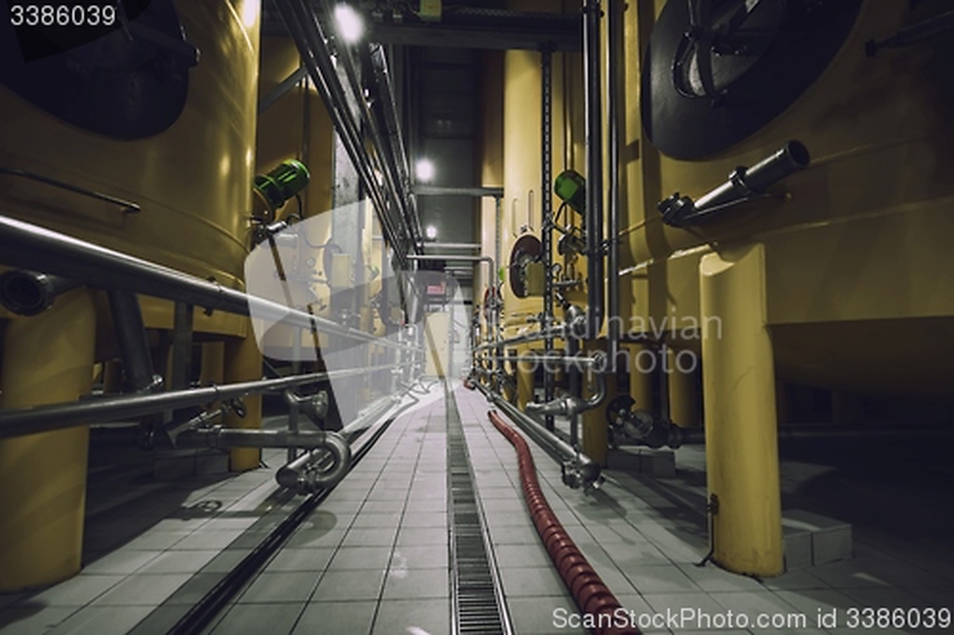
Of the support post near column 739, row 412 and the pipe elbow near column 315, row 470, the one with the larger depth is the pipe elbow.
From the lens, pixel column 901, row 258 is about six feet away.
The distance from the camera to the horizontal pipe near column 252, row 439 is ten feet.
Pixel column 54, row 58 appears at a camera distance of seven feet.
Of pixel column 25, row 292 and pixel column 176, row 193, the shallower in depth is pixel column 25, row 292.
